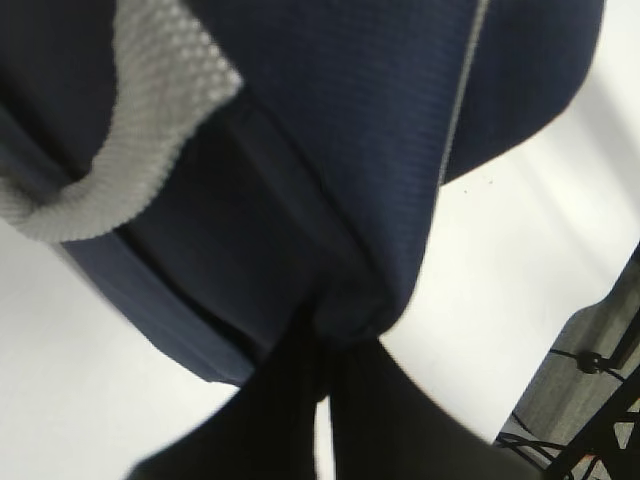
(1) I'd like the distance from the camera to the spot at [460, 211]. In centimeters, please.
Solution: 41.4
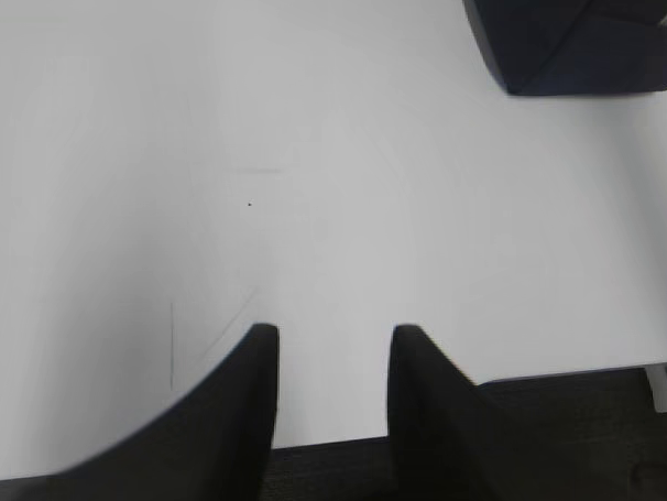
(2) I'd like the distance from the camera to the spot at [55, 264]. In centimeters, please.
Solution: 36.6
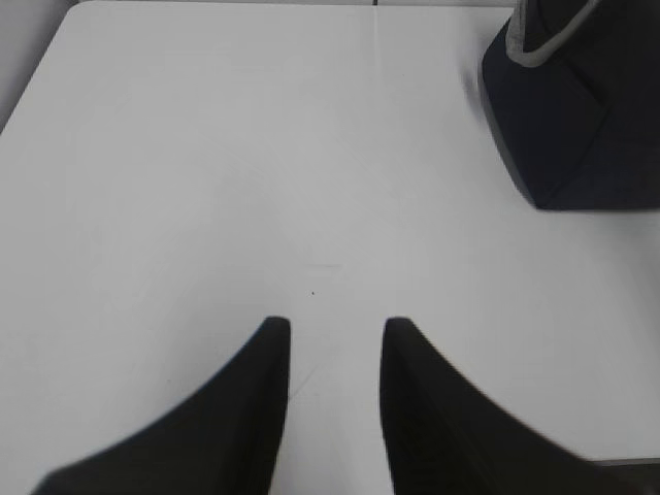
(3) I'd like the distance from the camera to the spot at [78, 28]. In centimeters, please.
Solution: 64.0
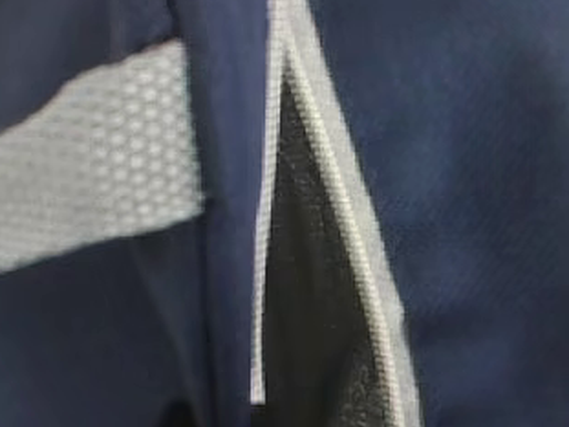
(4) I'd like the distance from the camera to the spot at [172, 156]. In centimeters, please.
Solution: 10.5
